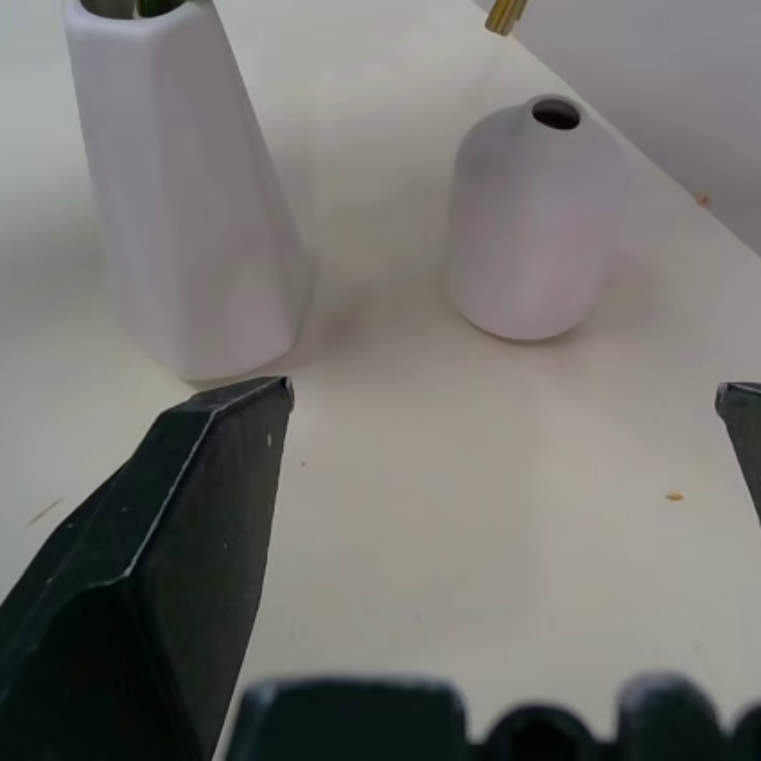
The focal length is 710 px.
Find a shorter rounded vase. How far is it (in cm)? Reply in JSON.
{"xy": [535, 221], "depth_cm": 26.8}
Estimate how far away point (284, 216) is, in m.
0.265
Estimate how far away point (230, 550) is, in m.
0.076
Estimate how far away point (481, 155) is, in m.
0.268
